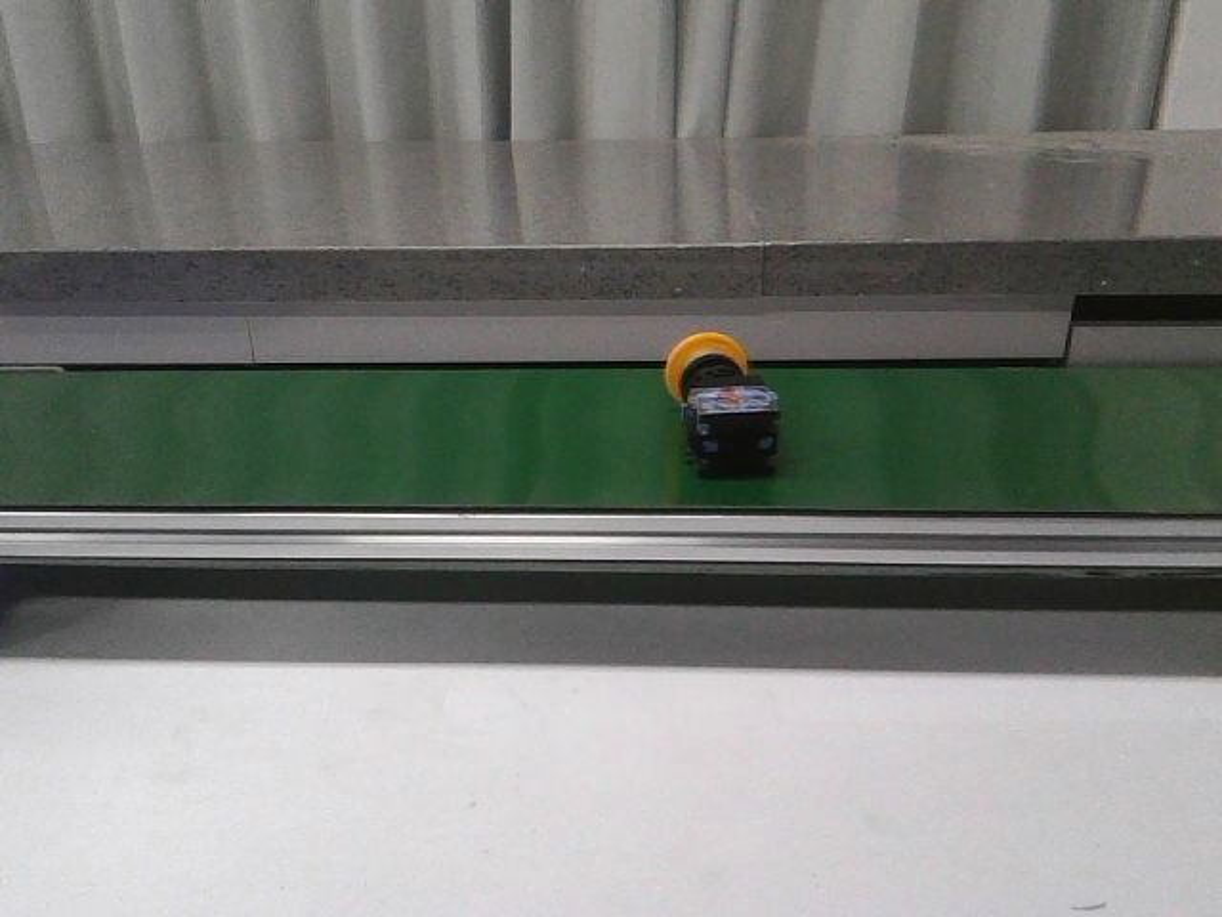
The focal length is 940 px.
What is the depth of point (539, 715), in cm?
35.3
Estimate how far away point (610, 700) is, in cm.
36.0
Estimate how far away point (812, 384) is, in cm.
46.2
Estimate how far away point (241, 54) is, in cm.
127.7
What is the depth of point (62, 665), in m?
0.384
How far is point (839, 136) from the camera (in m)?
1.232
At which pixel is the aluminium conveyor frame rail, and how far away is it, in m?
(27, 535), 0.376 m
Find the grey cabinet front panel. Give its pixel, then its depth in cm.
(846, 337), 68.0 cm
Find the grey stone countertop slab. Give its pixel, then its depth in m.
(84, 220), 1.300 m
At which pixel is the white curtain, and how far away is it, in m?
(71, 69), 1.254 m
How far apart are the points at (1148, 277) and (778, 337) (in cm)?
24.9
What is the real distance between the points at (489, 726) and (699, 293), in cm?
40.2
